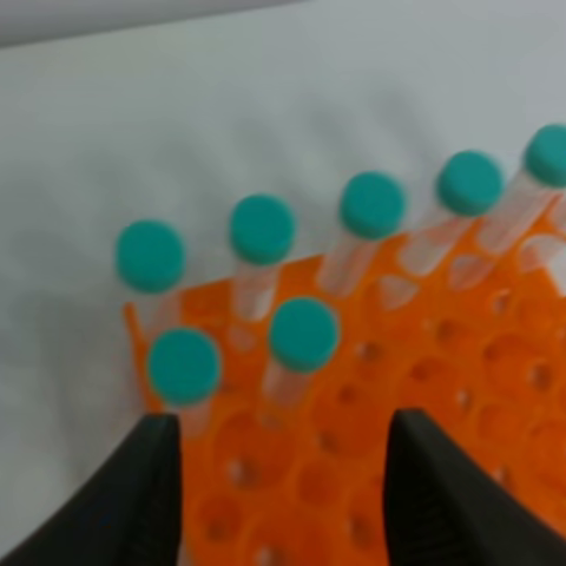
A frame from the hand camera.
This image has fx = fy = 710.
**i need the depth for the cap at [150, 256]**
Maybe 20.4 centimeters.

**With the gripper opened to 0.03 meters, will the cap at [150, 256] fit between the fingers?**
yes

